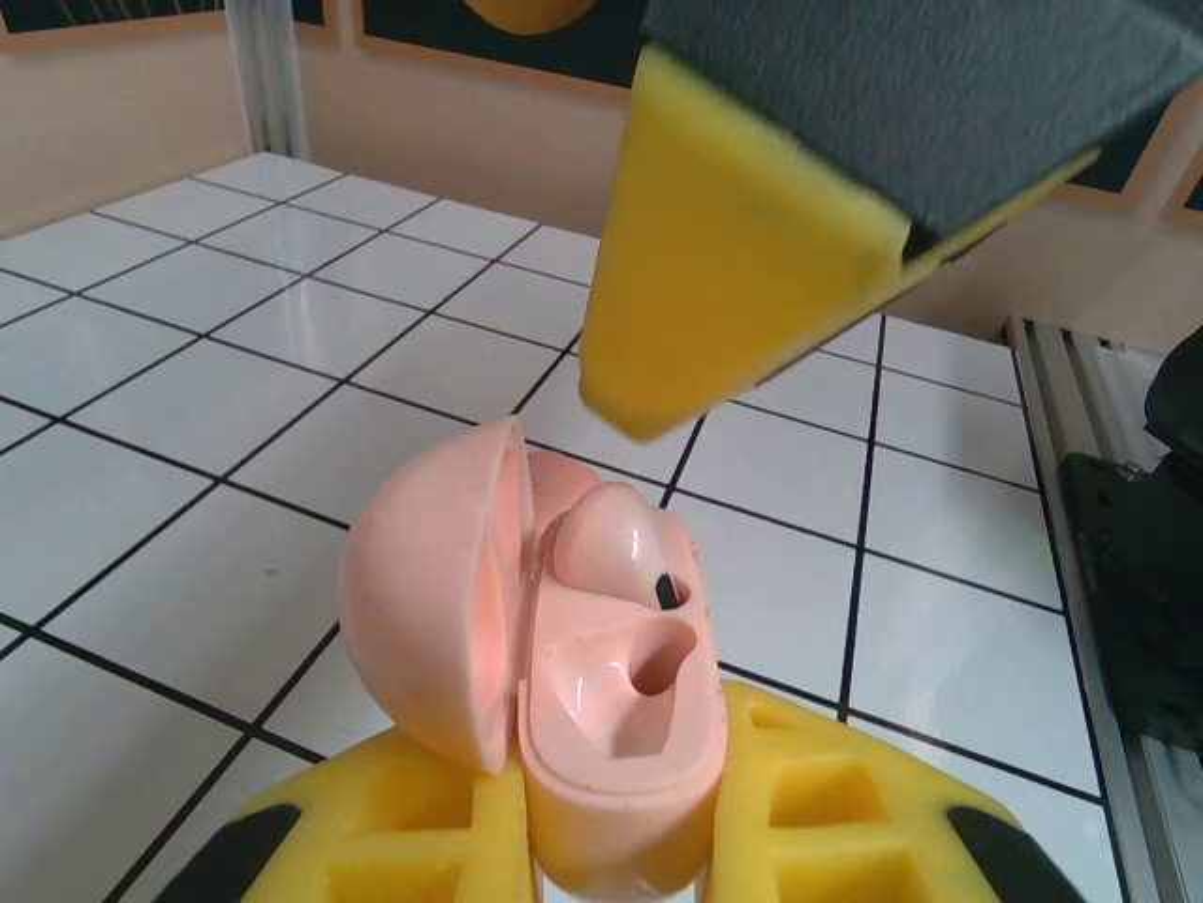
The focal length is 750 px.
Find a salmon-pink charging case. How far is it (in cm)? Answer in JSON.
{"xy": [519, 591], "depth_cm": 8.1}
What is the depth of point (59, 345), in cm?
42.7
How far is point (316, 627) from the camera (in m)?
0.298
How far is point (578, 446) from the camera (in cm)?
41.2
